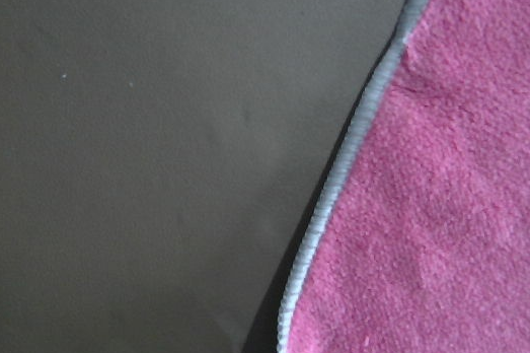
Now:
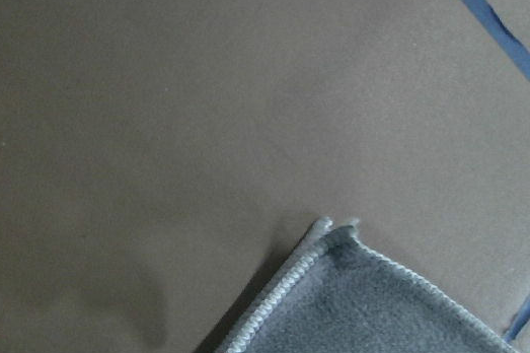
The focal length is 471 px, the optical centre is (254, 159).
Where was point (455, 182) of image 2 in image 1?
out of view
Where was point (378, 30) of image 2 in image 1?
out of view
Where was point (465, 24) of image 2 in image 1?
out of view
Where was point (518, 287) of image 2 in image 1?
out of view
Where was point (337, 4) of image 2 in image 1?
out of view
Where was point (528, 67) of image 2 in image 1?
out of view
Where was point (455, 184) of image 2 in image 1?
out of view
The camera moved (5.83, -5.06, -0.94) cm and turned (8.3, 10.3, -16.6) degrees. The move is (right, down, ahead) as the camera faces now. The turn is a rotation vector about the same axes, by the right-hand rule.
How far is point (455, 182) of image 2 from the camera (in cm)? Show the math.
Same point in image 1: out of view, so can't triangulate
Depth ≈ 21.7 cm
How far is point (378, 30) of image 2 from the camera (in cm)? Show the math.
Same point in image 1: out of view, so can't triangulate
Depth ≈ 20.5 cm
